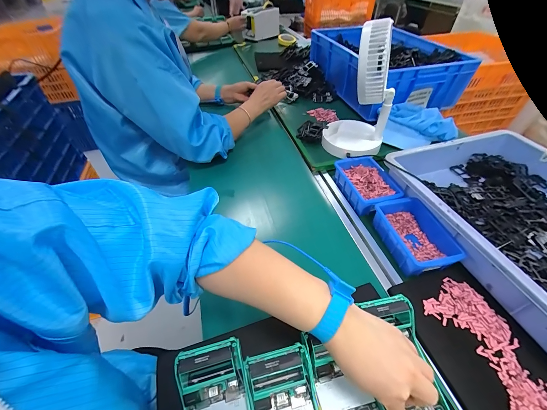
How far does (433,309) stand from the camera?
14.98 inches

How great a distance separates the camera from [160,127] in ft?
1.850

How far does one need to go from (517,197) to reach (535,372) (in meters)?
0.337

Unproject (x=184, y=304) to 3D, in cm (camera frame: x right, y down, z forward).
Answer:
(-17.9, 19.9, 49.2)

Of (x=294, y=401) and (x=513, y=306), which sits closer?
(x=294, y=401)

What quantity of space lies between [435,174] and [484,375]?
42.0cm

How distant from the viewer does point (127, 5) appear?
458mm

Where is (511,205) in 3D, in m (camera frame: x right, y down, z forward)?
(0.476, 0.001, 0.490)

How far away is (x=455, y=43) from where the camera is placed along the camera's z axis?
122.0 cm

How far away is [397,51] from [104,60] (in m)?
0.785

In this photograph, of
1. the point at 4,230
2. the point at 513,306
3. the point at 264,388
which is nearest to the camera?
the point at 4,230

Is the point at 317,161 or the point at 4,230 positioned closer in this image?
the point at 4,230

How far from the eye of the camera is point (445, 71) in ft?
2.154

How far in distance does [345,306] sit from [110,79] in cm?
60.2

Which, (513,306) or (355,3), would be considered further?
(355,3)

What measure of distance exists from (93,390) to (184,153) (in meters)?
0.512

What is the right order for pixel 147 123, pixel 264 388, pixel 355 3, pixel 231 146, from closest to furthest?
pixel 264 388 → pixel 147 123 → pixel 231 146 → pixel 355 3

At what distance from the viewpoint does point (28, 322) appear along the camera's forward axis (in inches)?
6.61

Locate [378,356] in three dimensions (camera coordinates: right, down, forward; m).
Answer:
(0.108, 0.155, 0.251)

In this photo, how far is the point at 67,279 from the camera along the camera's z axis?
179 mm

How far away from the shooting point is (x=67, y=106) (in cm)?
151.6

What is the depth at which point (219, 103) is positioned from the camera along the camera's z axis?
0.852 m

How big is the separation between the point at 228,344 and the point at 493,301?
1.362ft
